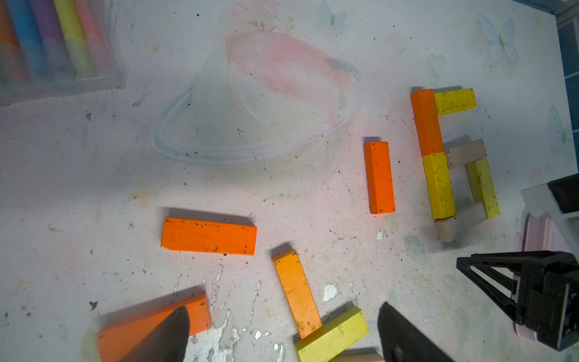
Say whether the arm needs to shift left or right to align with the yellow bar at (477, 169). right
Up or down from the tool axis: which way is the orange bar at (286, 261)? down
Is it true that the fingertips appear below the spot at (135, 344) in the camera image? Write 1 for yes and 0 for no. 0
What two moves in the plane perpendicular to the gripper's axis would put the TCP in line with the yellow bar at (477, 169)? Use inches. right 12.1 and down 1.0
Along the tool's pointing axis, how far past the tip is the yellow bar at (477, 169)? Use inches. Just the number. 9.4
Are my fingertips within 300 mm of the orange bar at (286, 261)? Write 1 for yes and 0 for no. 1
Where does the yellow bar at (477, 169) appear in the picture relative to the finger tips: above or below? above
